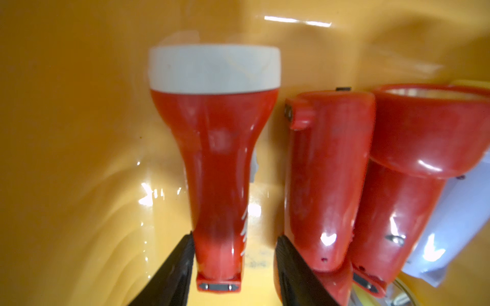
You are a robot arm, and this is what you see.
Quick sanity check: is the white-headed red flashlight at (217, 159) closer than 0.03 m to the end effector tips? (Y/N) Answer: N.
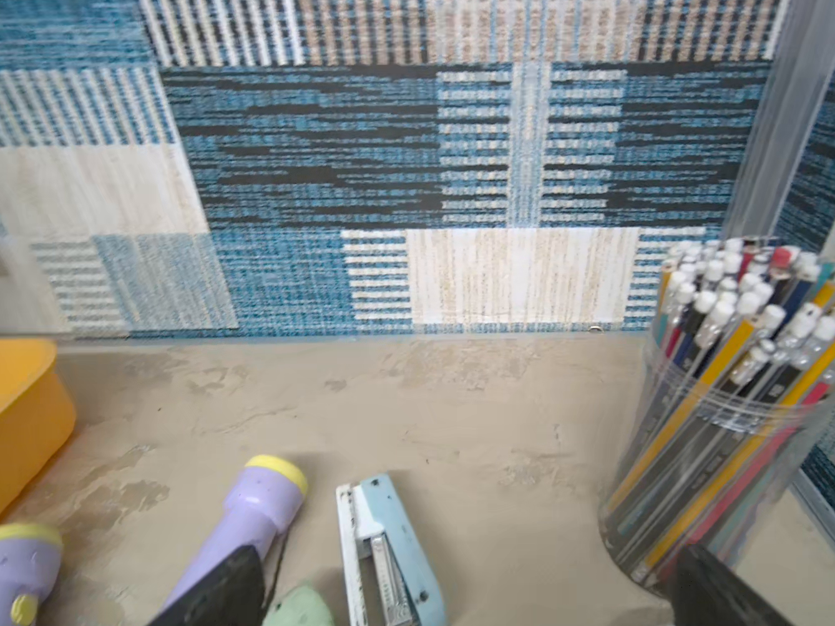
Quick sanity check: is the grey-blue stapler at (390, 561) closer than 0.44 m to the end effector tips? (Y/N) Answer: Y.
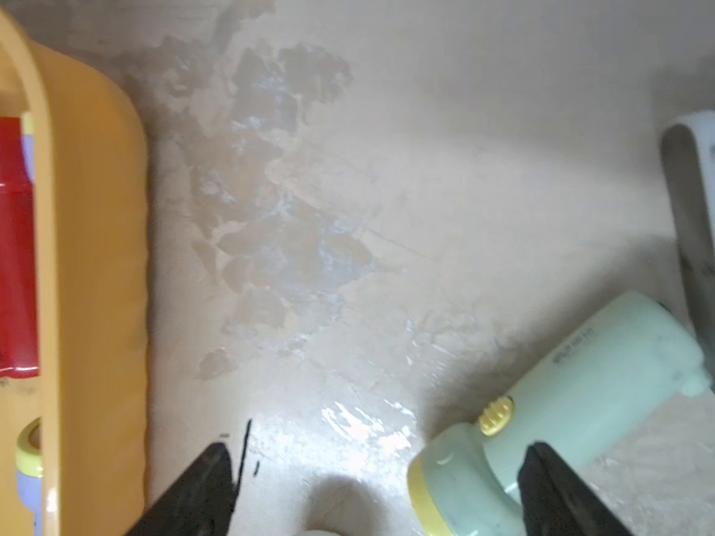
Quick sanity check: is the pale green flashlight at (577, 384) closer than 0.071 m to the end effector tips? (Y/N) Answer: N.
